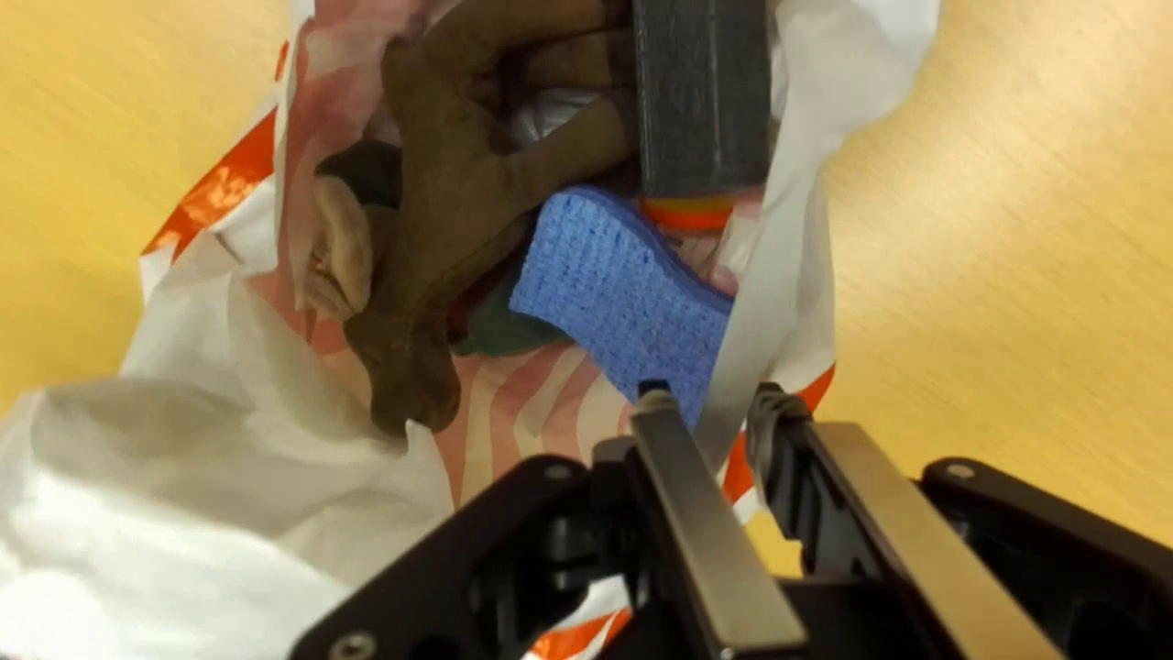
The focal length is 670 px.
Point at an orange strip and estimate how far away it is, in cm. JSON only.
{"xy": [691, 214], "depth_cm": 30.2}
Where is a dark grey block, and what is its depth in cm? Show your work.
Position in the image: (707, 100)
Opposite edges: (639, 99), (769, 92)
Size in pixels = sqrt((769 - 639)^2 + (99 - 92)^2) = 130 px
Real size ≈ 5.0 cm
Distance = focal length * real size / size in pixels = 670 * 5.0 / 130 = 25.8 cm
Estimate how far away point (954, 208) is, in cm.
33.2
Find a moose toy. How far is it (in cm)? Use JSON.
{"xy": [449, 211], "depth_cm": 28.5}
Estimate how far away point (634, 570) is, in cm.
11.4
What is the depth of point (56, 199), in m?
0.47
